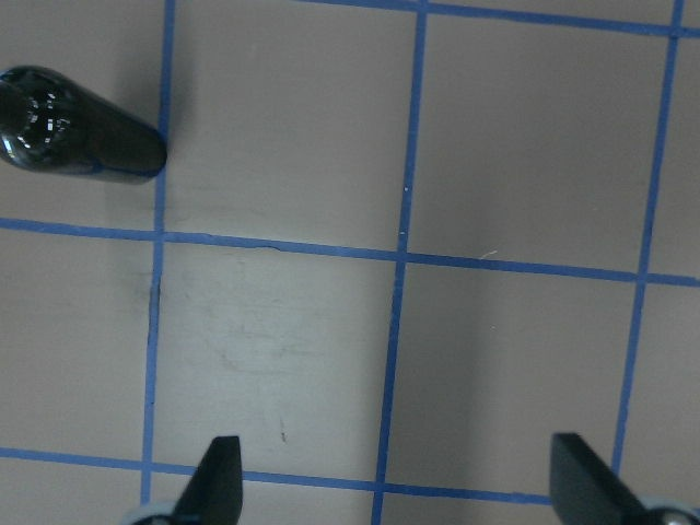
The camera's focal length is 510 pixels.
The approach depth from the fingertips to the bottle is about 19.1cm.
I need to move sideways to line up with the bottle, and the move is 20.9cm left.
